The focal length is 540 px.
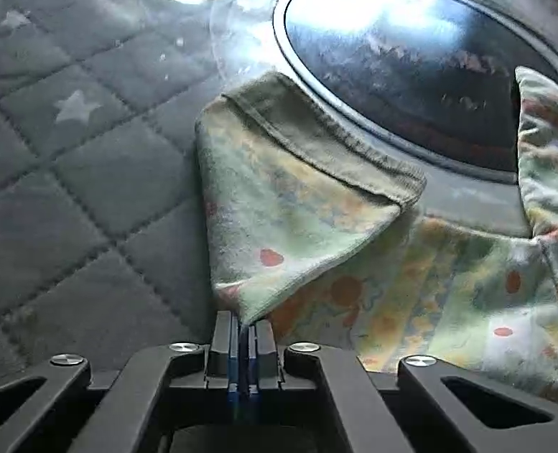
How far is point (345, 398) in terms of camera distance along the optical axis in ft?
0.28

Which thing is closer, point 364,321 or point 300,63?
point 364,321

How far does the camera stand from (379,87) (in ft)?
1.01

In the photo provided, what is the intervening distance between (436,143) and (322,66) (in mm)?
82

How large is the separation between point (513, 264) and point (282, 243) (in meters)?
0.10

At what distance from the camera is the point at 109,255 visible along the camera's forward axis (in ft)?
0.66

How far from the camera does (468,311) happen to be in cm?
20.5

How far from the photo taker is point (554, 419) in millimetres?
73

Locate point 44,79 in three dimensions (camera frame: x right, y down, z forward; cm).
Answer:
(-12.3, -7.7, 25.6)

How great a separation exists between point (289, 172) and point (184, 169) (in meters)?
0.05

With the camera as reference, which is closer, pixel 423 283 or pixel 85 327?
pixel 85 327

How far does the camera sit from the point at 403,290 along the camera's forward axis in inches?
8.15

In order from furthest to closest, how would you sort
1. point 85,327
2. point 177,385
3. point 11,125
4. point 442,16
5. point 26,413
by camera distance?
point 442,16 > point 11,125 > point 85,327 > point 177,385 > point 26,413

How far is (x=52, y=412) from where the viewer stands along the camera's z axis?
0.07 metres

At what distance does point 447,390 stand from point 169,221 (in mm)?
153

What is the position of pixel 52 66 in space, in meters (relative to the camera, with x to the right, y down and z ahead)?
(-0.123, -0.087, 0.264)

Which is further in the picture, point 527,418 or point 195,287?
point 195,287

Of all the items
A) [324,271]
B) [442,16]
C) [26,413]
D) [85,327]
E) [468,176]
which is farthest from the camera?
[442,16]

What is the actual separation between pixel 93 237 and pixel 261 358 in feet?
0.38

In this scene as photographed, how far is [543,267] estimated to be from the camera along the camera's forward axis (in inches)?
8.88

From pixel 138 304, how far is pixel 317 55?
198 mm

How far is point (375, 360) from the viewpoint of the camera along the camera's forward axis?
0.604ft

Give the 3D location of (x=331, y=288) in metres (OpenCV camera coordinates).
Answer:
(0.020, 0.023, 0.199)
